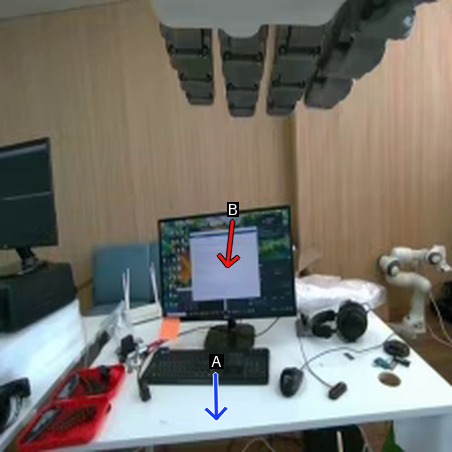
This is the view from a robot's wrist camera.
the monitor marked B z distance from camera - 109cm.
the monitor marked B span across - 52cm.
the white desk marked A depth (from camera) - 78cm.
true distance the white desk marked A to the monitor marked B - 43cm.
